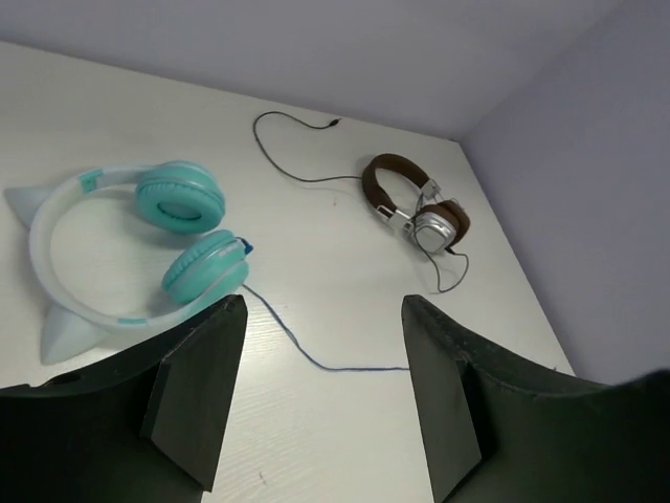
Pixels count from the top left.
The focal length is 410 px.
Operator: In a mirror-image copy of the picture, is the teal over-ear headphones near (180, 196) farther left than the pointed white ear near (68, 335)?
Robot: yes
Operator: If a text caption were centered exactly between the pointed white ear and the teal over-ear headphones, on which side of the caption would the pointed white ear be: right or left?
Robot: left
